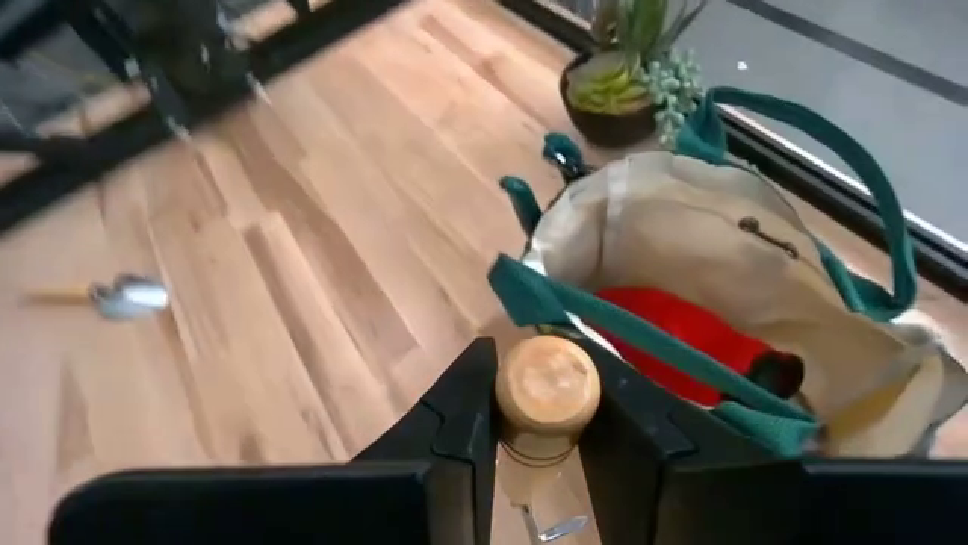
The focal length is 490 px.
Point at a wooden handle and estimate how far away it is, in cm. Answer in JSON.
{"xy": [546, 385], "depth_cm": 7.7}
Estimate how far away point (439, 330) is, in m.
0.40
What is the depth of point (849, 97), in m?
1.51
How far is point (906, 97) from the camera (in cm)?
146.4
